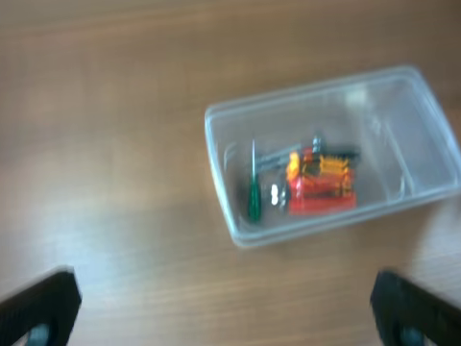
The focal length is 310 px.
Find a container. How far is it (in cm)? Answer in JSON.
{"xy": [374, 111], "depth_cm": 52.1}
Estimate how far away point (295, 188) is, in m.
0.457
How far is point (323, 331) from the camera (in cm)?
42.0
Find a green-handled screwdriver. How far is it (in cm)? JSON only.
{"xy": [254, 186], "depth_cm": 48.0}
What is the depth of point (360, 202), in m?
0.479
